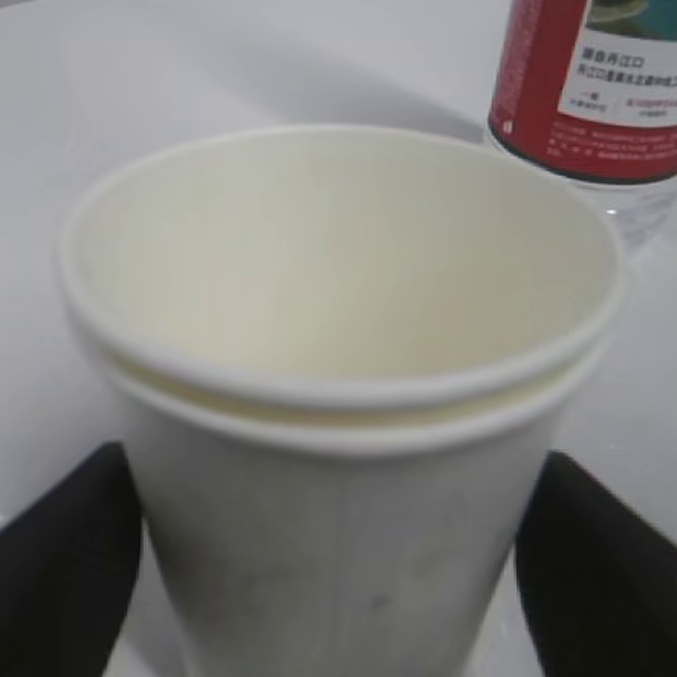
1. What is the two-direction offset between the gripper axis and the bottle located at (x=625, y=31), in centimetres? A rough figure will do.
right 7 / up 6
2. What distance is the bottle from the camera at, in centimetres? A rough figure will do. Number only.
17
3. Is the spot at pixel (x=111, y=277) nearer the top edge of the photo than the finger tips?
yes
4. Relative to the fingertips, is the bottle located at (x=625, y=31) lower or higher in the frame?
higher
